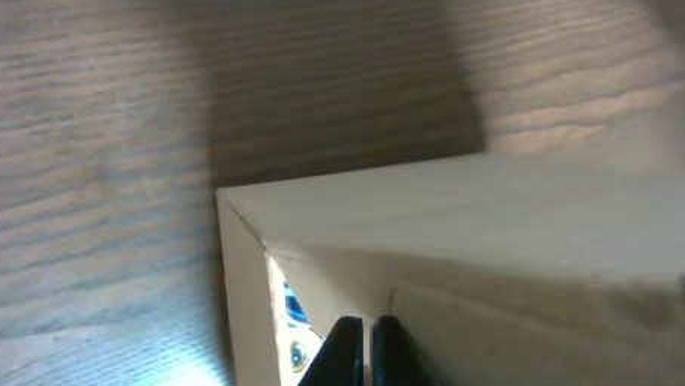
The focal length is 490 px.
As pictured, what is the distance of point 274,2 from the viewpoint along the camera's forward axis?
0.269 m

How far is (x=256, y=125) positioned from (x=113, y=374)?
14.4 centimetres

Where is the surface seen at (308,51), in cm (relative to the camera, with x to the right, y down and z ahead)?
(-1.9, -8.2, 27.9)

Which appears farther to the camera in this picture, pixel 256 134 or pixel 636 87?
pixel 636 87

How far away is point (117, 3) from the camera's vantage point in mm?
239

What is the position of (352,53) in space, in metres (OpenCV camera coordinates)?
(0.006, -0.084, 0.290)

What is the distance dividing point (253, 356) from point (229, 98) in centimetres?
13.4

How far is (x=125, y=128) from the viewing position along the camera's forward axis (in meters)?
0.244

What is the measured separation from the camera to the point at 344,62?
0.945 ft

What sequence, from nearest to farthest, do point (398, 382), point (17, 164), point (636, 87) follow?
point (398, 382) → point (17, 164) → point (636, 87)

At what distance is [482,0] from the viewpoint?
0.327m

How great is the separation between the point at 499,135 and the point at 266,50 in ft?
0.564

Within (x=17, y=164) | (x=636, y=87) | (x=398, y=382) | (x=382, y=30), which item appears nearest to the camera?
(x=398, y=382)

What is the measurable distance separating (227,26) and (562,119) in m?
0.254

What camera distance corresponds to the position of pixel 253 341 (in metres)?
0.241

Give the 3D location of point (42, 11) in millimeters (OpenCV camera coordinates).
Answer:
(-138, -84, 227)

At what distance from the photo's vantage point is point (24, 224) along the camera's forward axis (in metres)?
0.230

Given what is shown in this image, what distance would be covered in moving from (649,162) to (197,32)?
380mm

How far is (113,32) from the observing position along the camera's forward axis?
239mm

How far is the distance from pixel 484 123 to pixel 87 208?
0.245 m

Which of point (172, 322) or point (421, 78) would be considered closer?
point (172, 322)

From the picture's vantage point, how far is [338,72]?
28.7 centimetres
